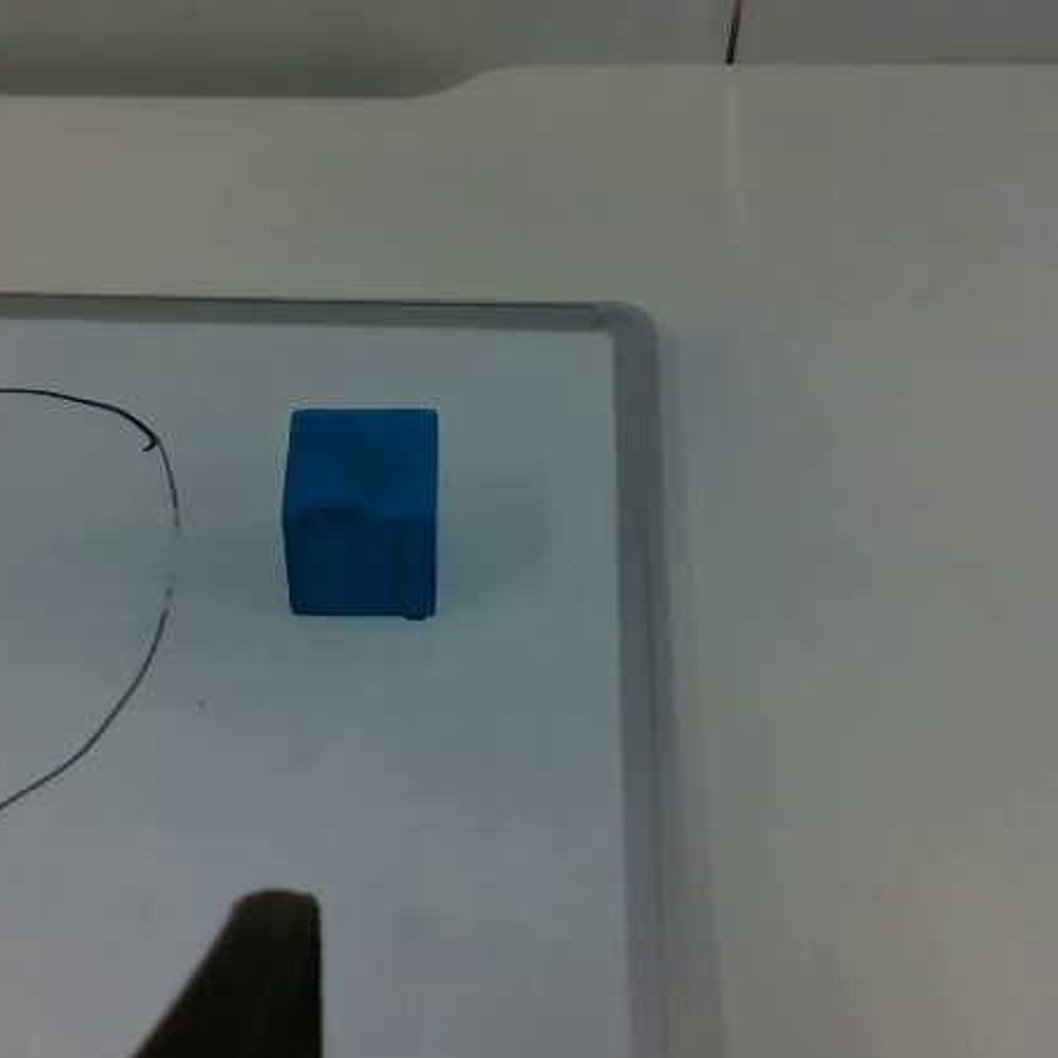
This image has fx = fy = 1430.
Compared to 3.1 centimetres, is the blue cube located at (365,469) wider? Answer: yes
